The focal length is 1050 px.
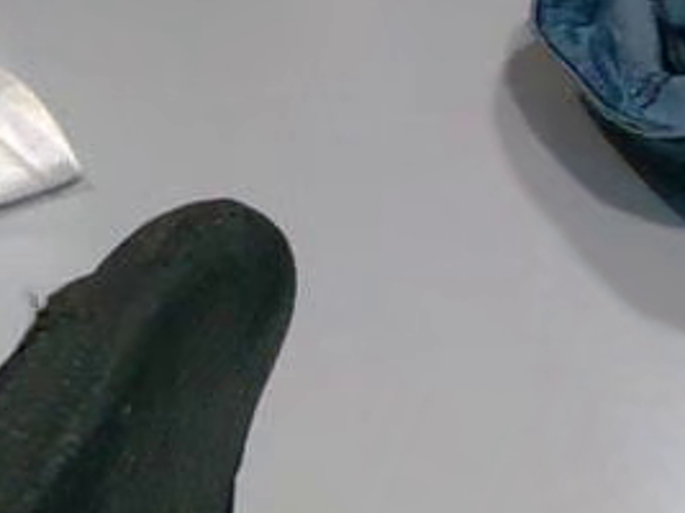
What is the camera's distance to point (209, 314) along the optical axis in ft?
0.28

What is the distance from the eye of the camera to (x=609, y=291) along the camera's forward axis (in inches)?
12.37

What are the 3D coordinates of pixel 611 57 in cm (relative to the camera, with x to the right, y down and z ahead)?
(10.5, -7.8, 39.4)

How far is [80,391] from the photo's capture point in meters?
0.07

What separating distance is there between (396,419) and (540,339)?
0.05m

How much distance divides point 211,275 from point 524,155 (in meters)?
0.32

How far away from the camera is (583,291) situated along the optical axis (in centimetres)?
31.6

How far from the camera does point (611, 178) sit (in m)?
0.37

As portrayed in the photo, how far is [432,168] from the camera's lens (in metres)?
0.39

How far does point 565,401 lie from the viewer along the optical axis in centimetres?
27.6

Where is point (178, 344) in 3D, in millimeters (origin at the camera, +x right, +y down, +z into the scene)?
(-12, 6, 80)

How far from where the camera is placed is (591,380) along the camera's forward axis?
0.28m

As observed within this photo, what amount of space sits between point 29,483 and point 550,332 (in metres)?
0.25

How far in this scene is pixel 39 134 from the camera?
407 mm

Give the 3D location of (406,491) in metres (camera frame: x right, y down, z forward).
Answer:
(0.016, 0.057, 0.257)

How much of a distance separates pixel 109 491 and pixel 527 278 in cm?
26.4
